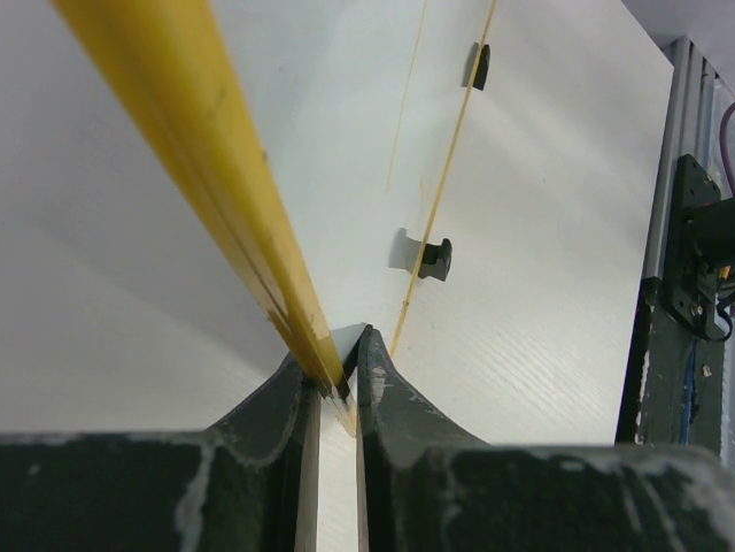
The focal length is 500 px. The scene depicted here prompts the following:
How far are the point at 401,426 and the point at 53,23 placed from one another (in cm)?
24.9

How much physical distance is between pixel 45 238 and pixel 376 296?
166 mm

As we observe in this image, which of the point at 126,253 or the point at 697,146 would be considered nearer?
the point at 126,253

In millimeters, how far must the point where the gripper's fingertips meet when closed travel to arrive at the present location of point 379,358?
35

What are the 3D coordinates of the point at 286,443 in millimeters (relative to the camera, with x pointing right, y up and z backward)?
(-11, -23, -69)

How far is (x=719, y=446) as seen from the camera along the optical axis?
0.445 metres

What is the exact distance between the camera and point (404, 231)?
311 millimetres

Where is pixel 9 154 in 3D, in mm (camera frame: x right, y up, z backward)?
(-149, 51, -198)

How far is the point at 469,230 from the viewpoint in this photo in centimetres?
33.9

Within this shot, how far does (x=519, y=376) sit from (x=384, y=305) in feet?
0.376

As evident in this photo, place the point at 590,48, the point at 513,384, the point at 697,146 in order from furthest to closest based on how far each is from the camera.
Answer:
the point at 697,146 → the point at 590,48 → the point at 513,384

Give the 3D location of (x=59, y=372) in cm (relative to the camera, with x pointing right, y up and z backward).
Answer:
(-12.3, -3.8, -19.1)

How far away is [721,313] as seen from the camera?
495 mm

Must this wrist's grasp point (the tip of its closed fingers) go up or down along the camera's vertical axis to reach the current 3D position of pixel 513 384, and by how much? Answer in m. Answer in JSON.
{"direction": "down", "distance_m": 0.052}

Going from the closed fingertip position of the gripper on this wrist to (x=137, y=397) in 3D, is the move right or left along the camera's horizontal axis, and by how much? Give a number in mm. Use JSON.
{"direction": "left", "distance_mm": 88}

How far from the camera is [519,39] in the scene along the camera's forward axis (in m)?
0.428

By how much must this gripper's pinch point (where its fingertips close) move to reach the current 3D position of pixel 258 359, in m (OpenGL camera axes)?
(-0.043, -0.021, -0.089)

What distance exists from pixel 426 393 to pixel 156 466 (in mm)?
266

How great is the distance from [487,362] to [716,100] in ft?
1.802

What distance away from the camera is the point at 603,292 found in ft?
1.347

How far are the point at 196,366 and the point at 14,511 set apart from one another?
0.200 metres

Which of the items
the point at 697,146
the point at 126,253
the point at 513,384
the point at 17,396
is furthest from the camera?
the point at 697,146

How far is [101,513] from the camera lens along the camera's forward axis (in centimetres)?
3.0

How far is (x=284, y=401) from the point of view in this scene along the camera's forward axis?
90mm

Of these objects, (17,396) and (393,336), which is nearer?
(17,396)

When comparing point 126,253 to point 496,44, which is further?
point 496,44

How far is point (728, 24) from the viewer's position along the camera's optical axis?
2.059ft
